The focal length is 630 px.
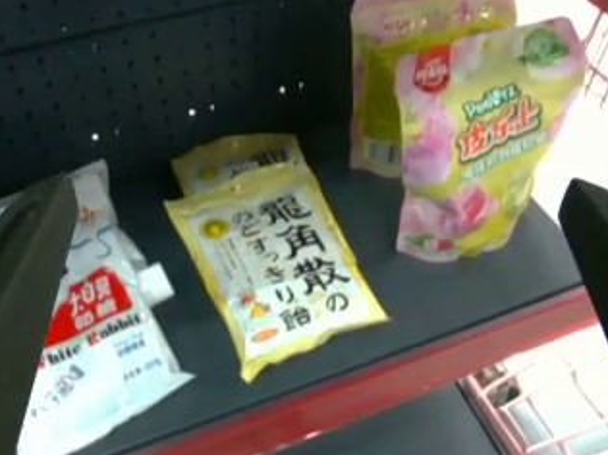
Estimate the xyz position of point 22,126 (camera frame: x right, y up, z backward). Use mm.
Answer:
(-249, 89, -548)

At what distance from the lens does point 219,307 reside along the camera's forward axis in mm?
521

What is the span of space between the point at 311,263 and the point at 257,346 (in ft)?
0.298

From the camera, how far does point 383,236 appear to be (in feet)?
1.958

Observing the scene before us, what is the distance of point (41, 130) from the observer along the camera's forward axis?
0.558 metres

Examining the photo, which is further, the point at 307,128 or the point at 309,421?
the point at 307,128

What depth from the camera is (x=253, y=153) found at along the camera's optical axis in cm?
64.1

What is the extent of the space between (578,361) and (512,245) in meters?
0.502

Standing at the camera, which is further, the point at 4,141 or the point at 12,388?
the point at 4,141

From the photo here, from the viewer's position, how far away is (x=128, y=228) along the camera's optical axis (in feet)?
1.926

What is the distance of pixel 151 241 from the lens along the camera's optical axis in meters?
0.574

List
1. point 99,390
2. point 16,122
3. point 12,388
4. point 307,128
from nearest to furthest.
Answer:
point 12,388
point 99,390
point 16,122
point 307,128

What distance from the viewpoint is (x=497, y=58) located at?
1.636 ft

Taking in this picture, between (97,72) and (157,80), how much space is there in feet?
0.179

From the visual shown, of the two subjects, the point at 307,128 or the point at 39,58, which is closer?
the point at 39,58

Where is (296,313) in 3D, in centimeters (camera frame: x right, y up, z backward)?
(-0.7, -7.0, -51.2)

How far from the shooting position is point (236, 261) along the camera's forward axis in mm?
533

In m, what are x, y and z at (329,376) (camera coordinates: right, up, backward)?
(0.019, -0.119, -0.502)

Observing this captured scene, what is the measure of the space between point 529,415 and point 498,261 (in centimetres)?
44.6

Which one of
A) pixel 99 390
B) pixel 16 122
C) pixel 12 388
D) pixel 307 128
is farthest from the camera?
pixel 307 128

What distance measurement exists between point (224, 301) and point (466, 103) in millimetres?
245

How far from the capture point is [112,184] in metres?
0.626

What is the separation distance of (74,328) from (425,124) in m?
0.308
